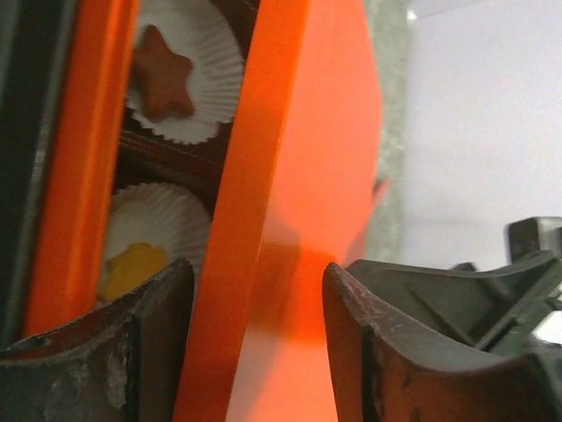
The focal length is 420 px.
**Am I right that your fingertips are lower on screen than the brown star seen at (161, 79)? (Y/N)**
Y.

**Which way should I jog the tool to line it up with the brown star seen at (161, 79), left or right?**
Left.

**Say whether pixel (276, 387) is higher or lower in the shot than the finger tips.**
Lower.

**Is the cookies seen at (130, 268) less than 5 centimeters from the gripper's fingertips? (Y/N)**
N.

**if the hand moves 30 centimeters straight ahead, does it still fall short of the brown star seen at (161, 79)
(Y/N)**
N.

